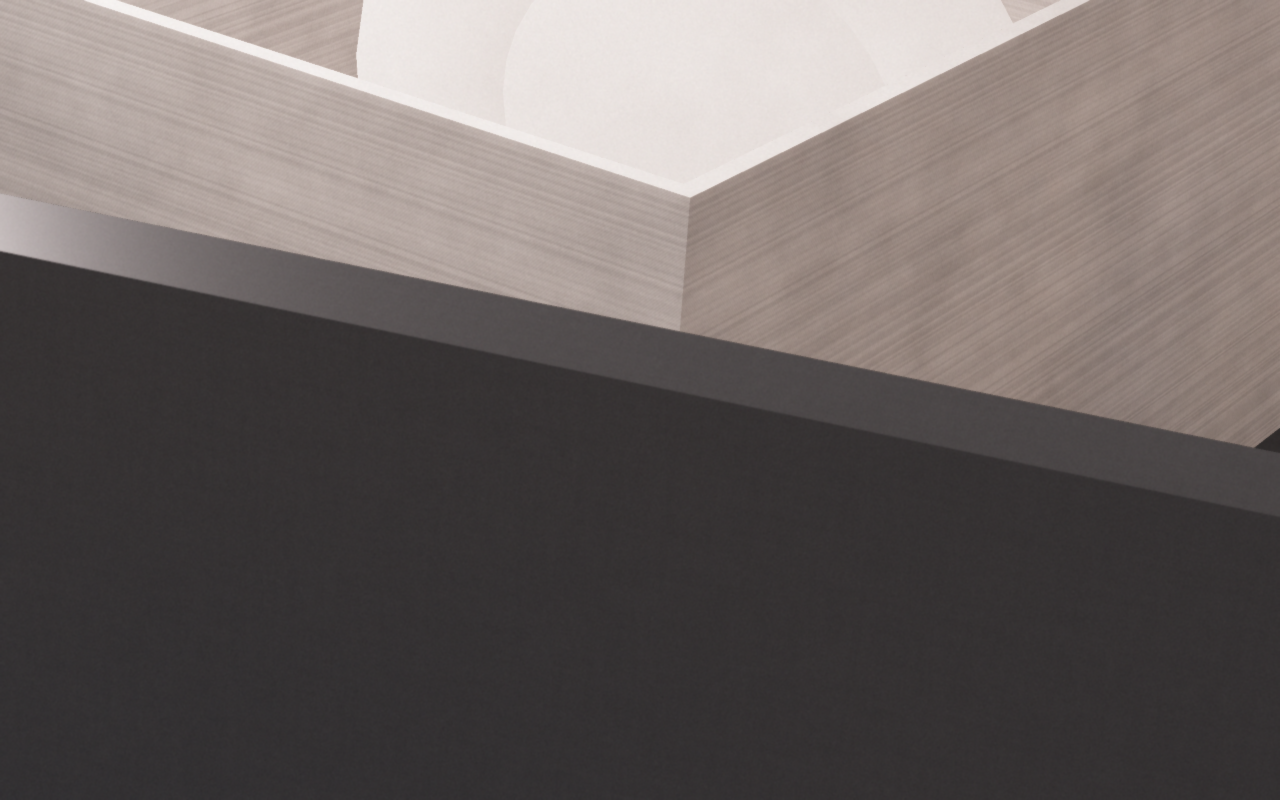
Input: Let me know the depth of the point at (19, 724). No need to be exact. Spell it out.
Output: Fifty-four centimetres.
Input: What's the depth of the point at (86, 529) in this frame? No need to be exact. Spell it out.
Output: Fifty-two centimetres.
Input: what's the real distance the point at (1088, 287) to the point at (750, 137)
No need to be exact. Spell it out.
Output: Thirteen centimetres.
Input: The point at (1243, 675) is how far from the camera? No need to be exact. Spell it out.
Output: Forty-six centimetres.
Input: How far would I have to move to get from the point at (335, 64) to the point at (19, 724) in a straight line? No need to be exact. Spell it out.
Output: Eighty-two centimetres.
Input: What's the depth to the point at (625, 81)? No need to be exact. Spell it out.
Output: One hundred ten centimetres.
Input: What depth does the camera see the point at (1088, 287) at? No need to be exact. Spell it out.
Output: One hundred four centimetres.
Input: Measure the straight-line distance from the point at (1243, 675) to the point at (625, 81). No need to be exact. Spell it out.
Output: Sixty-six centimetres.
